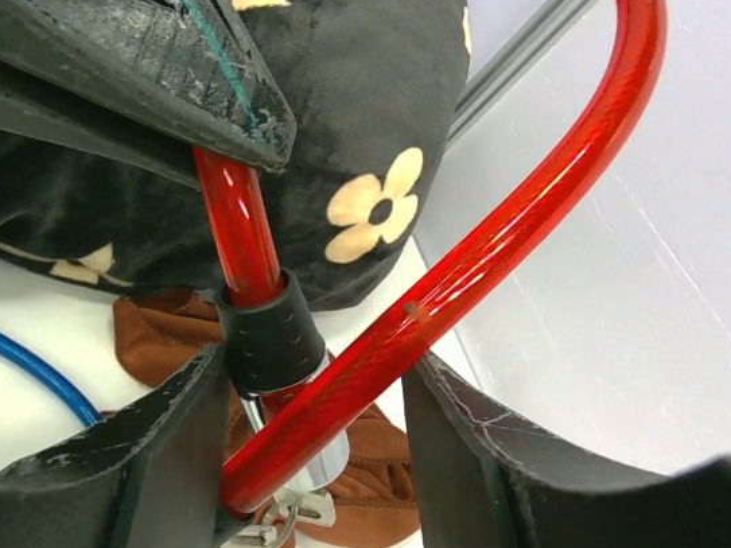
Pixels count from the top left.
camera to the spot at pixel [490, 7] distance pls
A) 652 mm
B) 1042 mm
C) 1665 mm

A) 652 mm

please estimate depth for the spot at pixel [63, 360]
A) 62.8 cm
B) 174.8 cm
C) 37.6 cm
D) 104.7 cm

C) 37.6 cm

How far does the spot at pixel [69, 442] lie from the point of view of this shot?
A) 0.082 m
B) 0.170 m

A) 0.082 m

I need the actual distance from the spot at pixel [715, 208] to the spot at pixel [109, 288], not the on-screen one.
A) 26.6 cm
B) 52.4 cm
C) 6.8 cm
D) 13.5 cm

B) 52.4 cm

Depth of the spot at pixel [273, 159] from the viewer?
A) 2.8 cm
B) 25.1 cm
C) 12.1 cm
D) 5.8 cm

C) 12.1 cm

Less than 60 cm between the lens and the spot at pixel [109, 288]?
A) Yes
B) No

A) Yes

